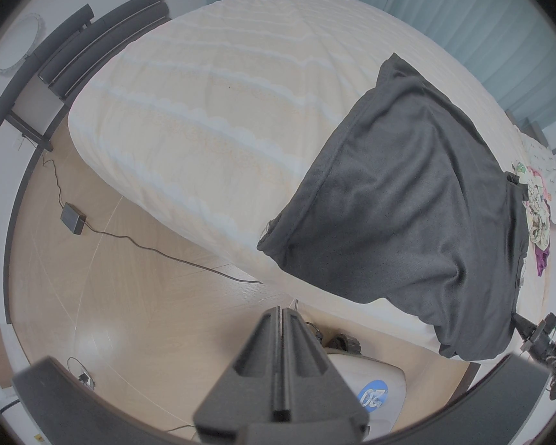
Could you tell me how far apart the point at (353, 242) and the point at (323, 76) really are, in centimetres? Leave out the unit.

19.8

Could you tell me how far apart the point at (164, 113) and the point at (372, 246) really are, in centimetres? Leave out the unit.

24.5

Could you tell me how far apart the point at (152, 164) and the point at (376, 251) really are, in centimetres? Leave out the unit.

21.9

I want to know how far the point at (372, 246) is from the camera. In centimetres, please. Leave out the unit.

12.3

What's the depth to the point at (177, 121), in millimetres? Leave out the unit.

141

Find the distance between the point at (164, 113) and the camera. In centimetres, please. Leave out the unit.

14.2

